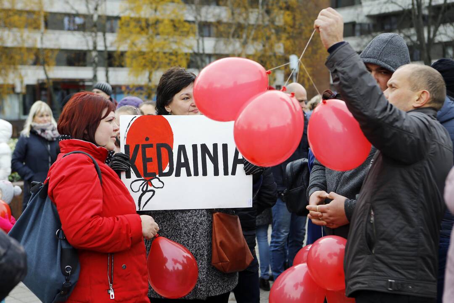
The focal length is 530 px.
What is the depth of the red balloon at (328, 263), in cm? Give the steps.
Edge pixels: (326, 236), (326, 290)
True span ≈ 28.0 cm
Span in pixels = 290 - 236 = 54 px
Distance = focal length · true span / span in pixels = 530 · 28.0 / 54 = 274.8 cm
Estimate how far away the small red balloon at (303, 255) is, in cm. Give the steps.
Edge pixels: (311, 244), (293, 265)
True span ≈ 18.1 cm
Span in pixels = √((311 - 293)² + (265 - 244)²) = 28 px
Distance = focal length · true span / span in pixels = 530 · 18.1 / 28 = 342.6 cm
